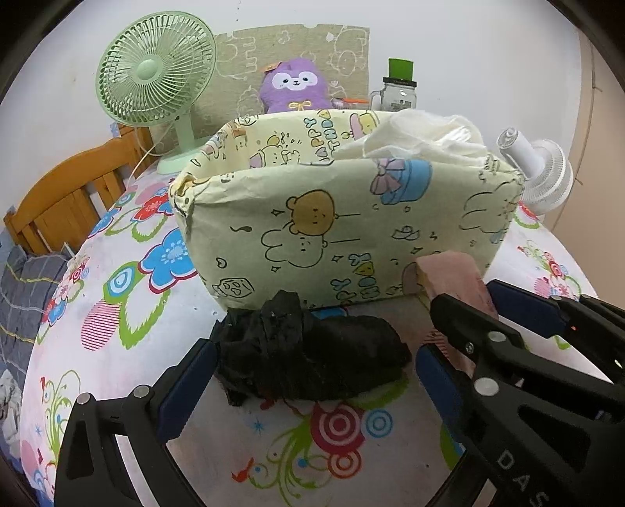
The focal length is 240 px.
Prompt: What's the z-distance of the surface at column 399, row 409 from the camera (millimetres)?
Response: roughly 112 millimetres

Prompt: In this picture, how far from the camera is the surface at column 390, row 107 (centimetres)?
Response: roughly 39 centimetres

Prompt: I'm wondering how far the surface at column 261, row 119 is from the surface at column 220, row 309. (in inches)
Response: roughly 7 inches

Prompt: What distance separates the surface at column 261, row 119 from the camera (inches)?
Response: roughly 7 inches

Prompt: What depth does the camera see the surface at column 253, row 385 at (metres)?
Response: roughly 0.10 metres

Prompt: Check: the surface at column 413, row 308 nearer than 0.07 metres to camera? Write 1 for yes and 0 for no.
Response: 0

